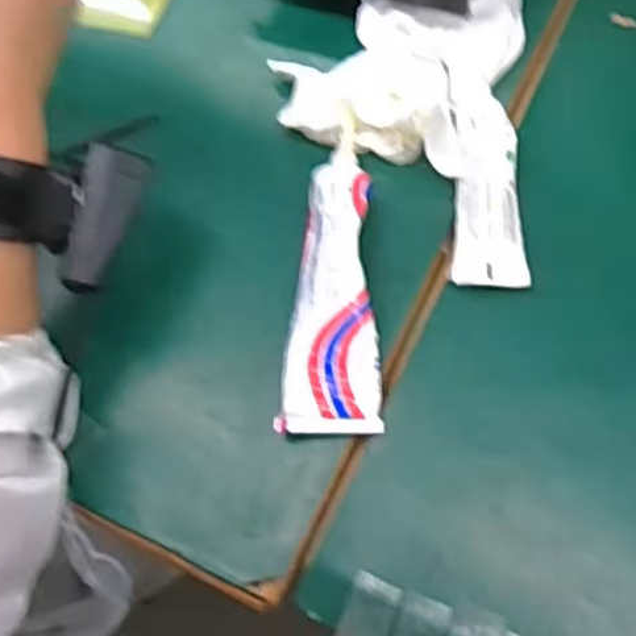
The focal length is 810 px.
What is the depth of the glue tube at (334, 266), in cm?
41.5
